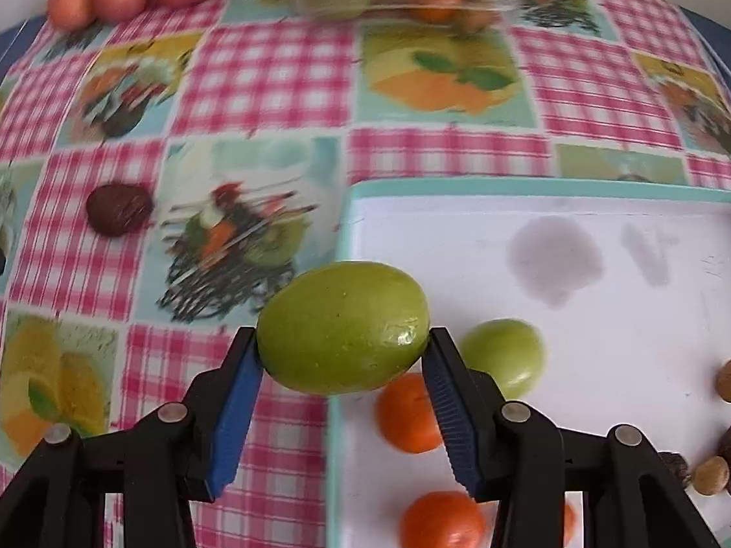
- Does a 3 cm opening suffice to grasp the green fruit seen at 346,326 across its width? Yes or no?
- no
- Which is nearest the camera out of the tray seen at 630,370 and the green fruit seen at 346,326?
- the green fruit
